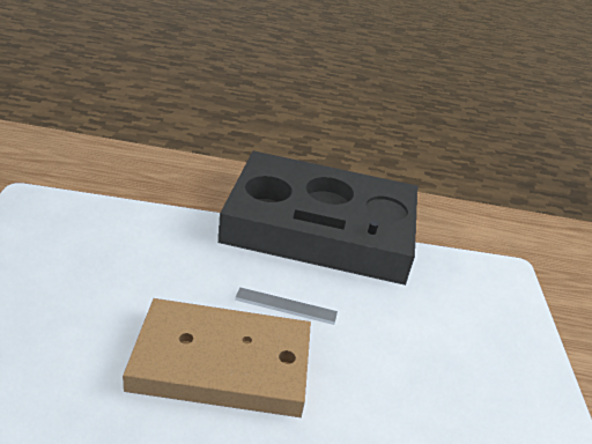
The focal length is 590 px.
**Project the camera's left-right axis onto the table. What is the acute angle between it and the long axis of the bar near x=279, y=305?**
12 degrees.

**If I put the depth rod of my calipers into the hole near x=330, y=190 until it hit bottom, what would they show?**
19 mm.

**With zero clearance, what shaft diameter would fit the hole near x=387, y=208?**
44 mm.

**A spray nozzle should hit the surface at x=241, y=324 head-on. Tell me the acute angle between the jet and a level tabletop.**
90 degrees.

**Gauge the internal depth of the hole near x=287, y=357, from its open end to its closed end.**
14 mm.

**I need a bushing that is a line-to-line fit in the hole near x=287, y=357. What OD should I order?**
14 mm.

